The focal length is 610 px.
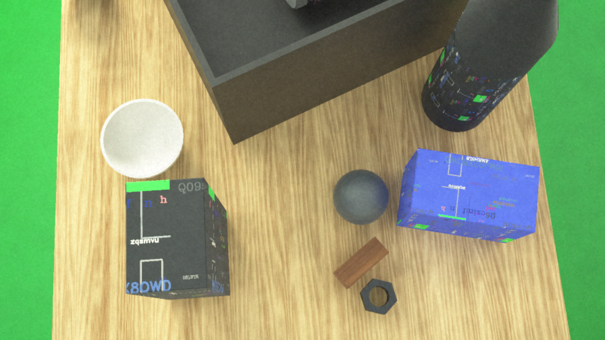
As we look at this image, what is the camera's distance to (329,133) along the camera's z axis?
0.667 metres

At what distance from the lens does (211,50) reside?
2.250ft

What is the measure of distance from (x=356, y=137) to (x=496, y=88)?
0.569ft

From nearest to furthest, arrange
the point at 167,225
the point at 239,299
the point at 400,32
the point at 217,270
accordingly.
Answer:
1. the point at 167,225
2. the point at 217,270
3. the point at 400,32
4. the point at 239,299

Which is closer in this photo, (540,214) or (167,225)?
(167,225)

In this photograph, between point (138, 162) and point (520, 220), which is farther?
point (138, 162)

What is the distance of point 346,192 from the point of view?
59.9 centimetres

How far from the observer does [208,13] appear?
2.286 ft

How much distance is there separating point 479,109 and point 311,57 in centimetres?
17.9

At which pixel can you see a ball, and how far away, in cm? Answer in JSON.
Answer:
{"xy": [360, 197], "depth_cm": 59.3}

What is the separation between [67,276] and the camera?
24.77 inches

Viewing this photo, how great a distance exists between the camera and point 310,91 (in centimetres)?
61.8

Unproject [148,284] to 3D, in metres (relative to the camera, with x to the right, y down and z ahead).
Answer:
(-0.118, 0.088, 0.470)

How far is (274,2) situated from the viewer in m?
0.701

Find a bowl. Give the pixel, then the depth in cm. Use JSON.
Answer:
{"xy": [142, 138], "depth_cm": 66.0}

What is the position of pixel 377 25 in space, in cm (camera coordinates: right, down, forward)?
(6.7, -12.8, 54.1)

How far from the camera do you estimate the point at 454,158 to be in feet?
1.879

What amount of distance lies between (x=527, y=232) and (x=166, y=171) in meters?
0.370

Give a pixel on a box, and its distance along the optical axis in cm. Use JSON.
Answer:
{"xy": [468, 196], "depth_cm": 56.4}

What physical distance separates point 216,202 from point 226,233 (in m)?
0.076

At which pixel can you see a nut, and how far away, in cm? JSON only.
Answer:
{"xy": [388, 291], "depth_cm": 61.0}
